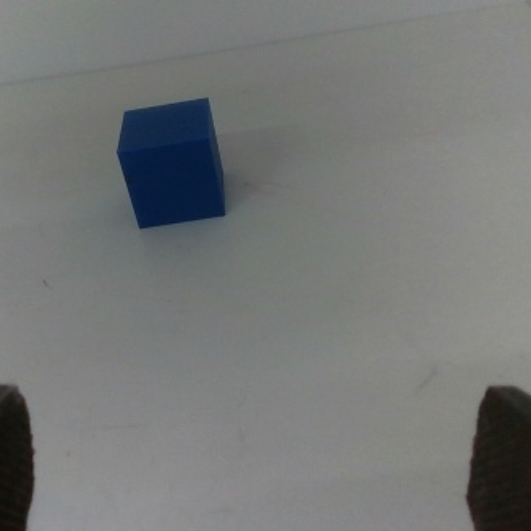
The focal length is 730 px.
Operator: Suppose you drive the end effector forward by 10 cm. Would you still come up short of the blue cube @ <170, 161>?
Robot: yes
Operator: How much lateral travel brings the tool tip in line with the blue cube @ <170, 161>? In centimetres, please. Roughly is fine. Digits only. Count right as positive.
Robot: -3
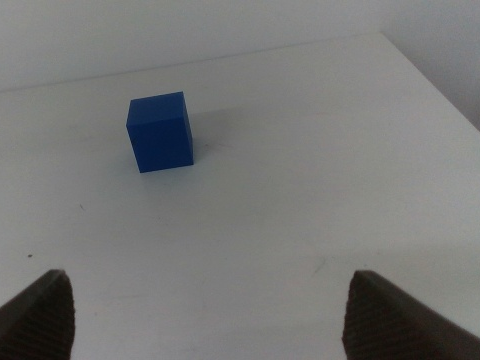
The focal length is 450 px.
Operator: Suppose you drive the end effector forward by 20 cm. Would you still come up short of the blue cube @ <159, 130>?
Robot: yes
Operator: How much lateral travel brings the tool tip in line with the blue cube @ <159, 130>? In centimetres, please. Roughly is fine. Digits only. Count right as positive.
Robot: -3
